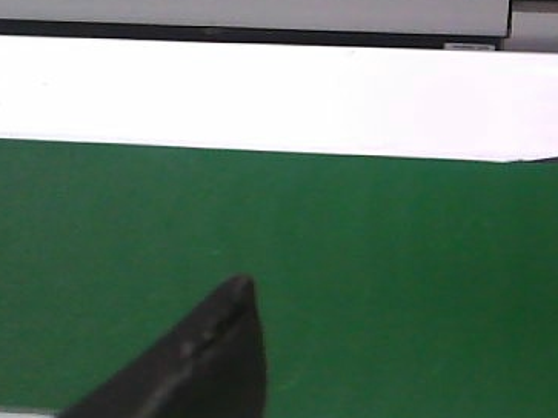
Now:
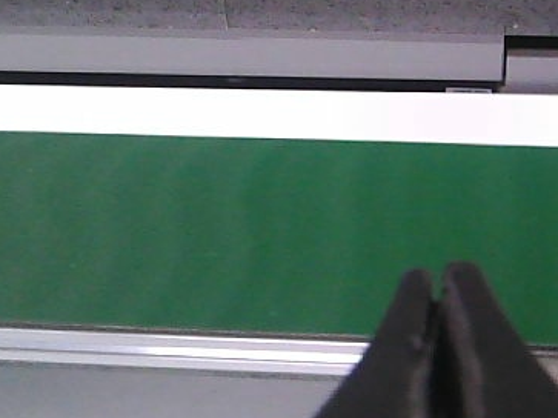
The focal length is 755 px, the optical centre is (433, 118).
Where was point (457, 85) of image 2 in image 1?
[457, 40]
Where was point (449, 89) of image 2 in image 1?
[448, 46]
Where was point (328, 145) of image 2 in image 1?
[312, 160]
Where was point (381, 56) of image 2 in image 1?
[373, 9]
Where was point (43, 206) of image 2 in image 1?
out of view
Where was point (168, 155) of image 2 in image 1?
[134, 174]
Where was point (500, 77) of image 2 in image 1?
[504, 32]
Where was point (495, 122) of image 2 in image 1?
[498, 89]
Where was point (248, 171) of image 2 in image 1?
[223, 197]
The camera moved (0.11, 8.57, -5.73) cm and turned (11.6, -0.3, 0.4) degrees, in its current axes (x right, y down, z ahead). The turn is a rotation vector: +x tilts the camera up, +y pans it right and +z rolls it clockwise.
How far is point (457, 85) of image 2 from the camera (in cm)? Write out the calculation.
In image 1: (457, 40)
Lens distortion: small
With the camera's turn undone = (457, 40) rotated by (-11.6, 0.3, -0.4) degrees = (461, 193)
Shift in y = 193 − 85 = 108 px
Pixels from centre = 193 − 118 = 75 px
Depth = (focal length × move down − pixels from centre × move ahead) ÷ shift = (755 × 8.57 − 75 × (-5.73)) ÷ 108 = (6470.35 − (-429.75)) ÷ 108 = 6900.1 ÷ 108 = 63.9 cm
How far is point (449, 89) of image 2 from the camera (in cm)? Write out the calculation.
In image 1: (448, 46)
Lens distortion: small
With the camera's turn undone = (448, 46) rotated by (-11.6, 0.3, -0.4) degrees = (452, 199)
Shift in y = 199 − 89 = 110 px
Pixels from centre = 199 − 118 = 81 px
Depth = (focal length × move down − pixels from centre × move ahead) ÷ shift = (755 × 8.57 − 81 × (-5.73)) ÷ 110 = (6470.35 − (-464.13)) ÷ 110 = 6934.48 ÷ 110 = 63.0 cm
